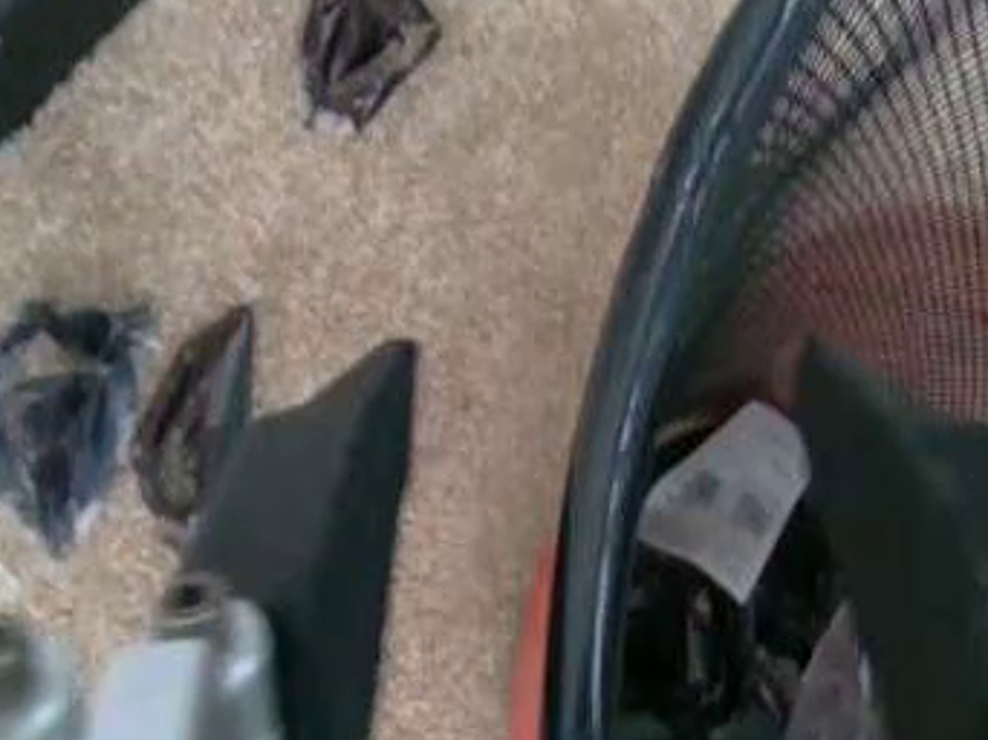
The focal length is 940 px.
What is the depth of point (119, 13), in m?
0.362
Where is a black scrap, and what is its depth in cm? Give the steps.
Location: (371, 30)
Opposite edges: (307, 22), (427, 56)
Size in pixels = √((427 − 307)² + (56 − 22)²) = 125 px
Physical size ≈ 4.9 cm
Distance from the camera = focal length × physical size ÷ size in pixels = 940 × 4.9 ÷ 125 = 36.8 cm
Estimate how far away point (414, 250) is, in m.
0.371
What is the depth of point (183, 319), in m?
0.352
